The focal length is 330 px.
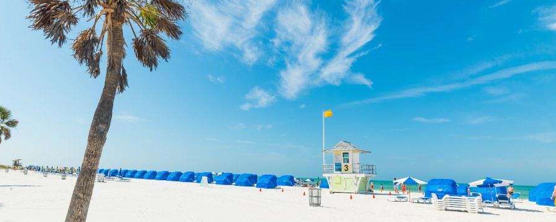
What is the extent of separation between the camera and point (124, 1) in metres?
6.45

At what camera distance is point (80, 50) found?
26.0 ft

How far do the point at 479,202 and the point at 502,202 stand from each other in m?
5.15

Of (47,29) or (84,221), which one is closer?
(84,221)

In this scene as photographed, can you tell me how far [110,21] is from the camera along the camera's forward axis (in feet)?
21.6

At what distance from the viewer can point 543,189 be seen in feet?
83.2

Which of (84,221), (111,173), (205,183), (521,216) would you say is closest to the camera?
(84,221)

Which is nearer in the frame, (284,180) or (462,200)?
(462,200)

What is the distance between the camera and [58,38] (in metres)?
6.81

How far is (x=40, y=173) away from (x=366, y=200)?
188 ft

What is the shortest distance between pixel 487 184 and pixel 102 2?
82.5ft

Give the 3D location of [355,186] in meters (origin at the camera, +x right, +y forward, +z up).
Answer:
(7.01, 30.85, -6.90)

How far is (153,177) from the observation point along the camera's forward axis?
5134 cm

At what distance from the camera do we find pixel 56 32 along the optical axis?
6608mm

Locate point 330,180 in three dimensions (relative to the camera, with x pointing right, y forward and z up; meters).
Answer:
(4.91, 32.07, -6.68)

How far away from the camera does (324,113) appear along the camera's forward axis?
117 feet

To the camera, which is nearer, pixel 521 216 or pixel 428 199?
pixel 521 216

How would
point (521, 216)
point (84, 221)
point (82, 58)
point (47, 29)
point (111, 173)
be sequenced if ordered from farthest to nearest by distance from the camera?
point (111, 173), point (521, 216), point (82, 58), point (47, 29), point (84, 221)

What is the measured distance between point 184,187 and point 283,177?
58.9ft

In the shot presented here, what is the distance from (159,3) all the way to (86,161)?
3.73 metres

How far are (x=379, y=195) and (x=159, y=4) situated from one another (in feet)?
94.8

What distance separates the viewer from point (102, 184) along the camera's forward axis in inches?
1215

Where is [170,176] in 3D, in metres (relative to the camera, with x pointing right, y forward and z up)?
(-16.35, 48.39, -9.87)
